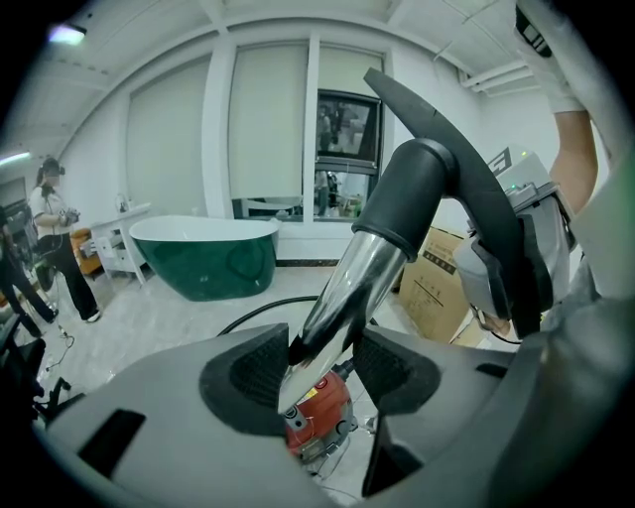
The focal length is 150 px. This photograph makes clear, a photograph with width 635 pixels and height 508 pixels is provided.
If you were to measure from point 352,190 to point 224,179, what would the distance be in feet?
4.578

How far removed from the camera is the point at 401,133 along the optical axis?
45.48 inches

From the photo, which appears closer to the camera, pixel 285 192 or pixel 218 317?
pixel 218 317

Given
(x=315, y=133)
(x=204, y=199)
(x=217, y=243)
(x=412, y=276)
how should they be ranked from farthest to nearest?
(x=204, y=199)
(x=315, y=133)
(x=412, y=276)
(x=217, y=243)

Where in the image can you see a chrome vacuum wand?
(343, 289)

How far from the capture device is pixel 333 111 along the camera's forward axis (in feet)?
4.062

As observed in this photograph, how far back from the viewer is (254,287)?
113.0 cm

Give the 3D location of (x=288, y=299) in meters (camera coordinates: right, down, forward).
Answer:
(-0.249, 0.380, 1.125)

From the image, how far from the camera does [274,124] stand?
46.45 inches

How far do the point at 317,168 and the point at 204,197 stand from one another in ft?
3.964

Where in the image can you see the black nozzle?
[427, 189]

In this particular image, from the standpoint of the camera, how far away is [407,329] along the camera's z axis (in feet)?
2.887

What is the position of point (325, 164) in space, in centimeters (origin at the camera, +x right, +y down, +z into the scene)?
(6.1, -92.1, 146.6)

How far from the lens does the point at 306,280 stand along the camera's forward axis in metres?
1.397

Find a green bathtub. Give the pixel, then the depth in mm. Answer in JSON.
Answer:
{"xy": [202, 252], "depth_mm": 813}

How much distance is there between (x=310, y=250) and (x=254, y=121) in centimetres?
145.1

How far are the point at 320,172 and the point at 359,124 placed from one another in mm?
699

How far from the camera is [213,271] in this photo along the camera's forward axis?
35.77 inches

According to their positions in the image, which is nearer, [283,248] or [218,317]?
[218,317]

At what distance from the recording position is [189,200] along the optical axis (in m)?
1.292
